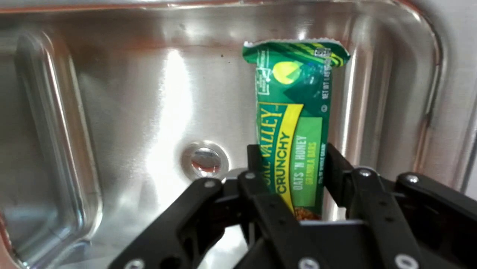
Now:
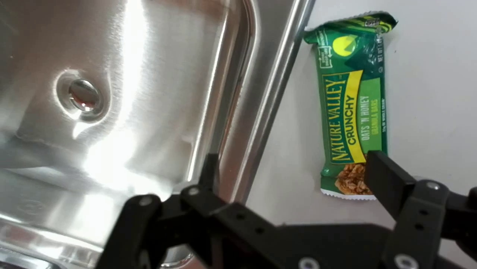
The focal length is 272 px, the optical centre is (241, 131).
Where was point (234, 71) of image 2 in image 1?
[369, 102]
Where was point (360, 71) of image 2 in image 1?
moved
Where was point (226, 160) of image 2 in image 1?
hidden
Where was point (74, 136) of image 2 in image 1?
hidden
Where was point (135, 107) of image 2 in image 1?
hidden
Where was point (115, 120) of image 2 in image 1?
hidden
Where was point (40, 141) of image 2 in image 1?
hidden
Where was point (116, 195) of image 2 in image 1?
hidden
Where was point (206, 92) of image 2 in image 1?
[334, 130]
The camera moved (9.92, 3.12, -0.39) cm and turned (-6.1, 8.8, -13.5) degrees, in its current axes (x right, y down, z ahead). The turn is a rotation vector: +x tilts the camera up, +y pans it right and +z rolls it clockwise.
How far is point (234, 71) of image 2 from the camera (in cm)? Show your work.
In image 1: (369, 102)
Lens distortion: small
With the camera's turn undone = (369, 102) rotated by (6.1, -8.8, 13.5) degrees = (329, 100)
Disparity in x = 329 - 234 = 95 px
Pixels from centre = 329 - 241 = 88 px
Depth = (focal length * move right - pixels from centre * move ahead) / disparity = (272 * 9.92 - 88 * (-0.39)) / 95 = (2698.24 - (-34.32)) / 95 = 2732.56 / 95 = 28.8 cm
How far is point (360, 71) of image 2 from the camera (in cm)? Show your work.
In image 1: it moved, so can't triangulate
Depth by eye: about 17.6 cm
